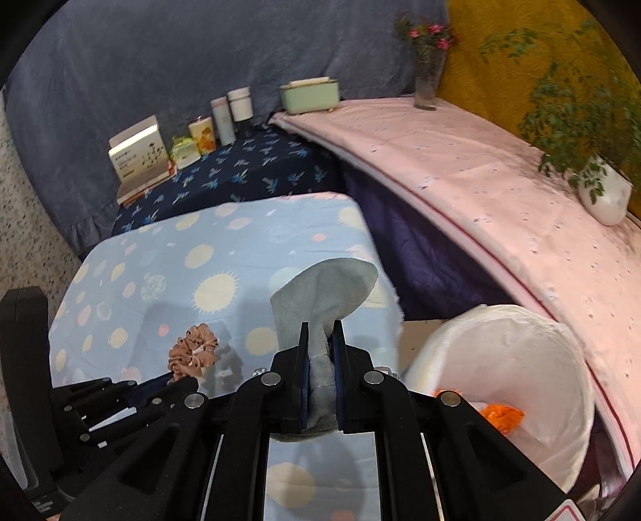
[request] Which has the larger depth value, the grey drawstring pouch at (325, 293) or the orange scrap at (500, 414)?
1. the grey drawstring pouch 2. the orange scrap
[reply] 2.
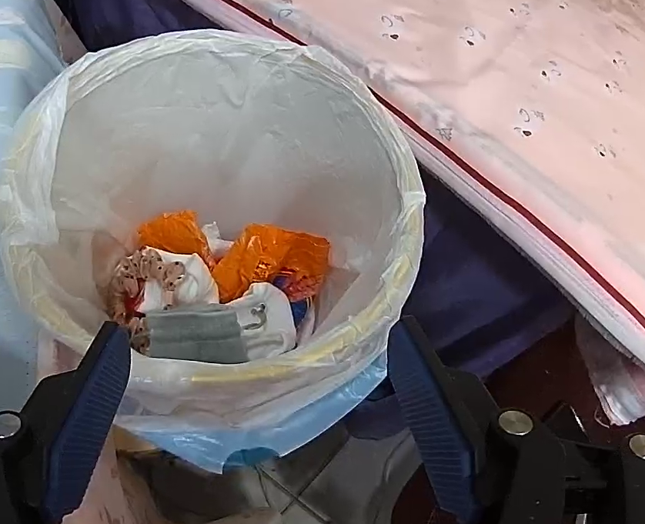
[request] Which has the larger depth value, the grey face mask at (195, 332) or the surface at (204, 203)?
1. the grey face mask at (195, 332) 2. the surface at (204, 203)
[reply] 2.
